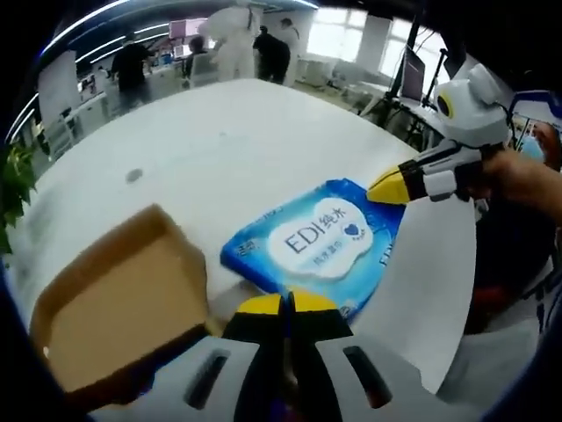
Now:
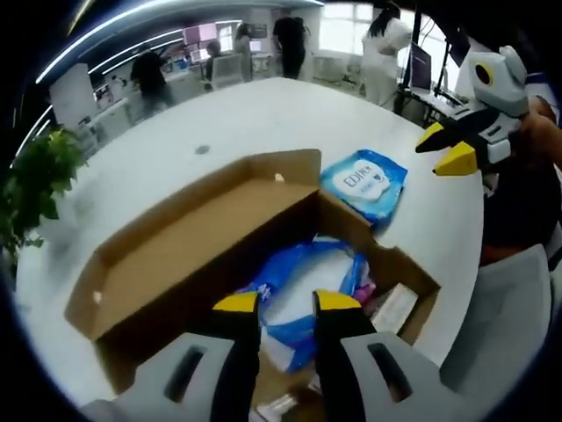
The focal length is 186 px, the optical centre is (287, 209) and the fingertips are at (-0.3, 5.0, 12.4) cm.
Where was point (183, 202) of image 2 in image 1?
[96, 259]
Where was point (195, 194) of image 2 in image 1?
[107, 251]
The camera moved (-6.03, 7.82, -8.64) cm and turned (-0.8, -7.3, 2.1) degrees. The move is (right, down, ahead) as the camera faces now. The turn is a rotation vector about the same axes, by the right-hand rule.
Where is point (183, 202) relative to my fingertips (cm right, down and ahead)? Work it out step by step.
Match in image 1: (96, 259)
Lens distortion: too large to triangulate
Depth ≈ 24.1 cm
Right of the camera ≈ -15.3 cm
Down from the camera ≈ -1.0 cm
From the fingertips = (right, down, depth) − fingertips = (-15.3, -1.0, 24.1) − (-0.3, 5.0, 12.4) = (-15.0, -6.0, 11.7) cm
Between the fingers? no
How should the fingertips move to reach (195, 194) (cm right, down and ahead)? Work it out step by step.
Match in image 1: (107, 251)
Lens distortion: too large to triangulate
Depth ≈ 25.0 cm
Right of the camera ≈ -13.6 cm
Down from the camera ≈ -2.2 cm
From the fingertips = (right, down, depth) − fingertips = (-13.6, -2.2, 25.0) − (-0.3, 5.0, 12.4) = (-13.3, -7.2, 12.6) cm
Between the fingers? no
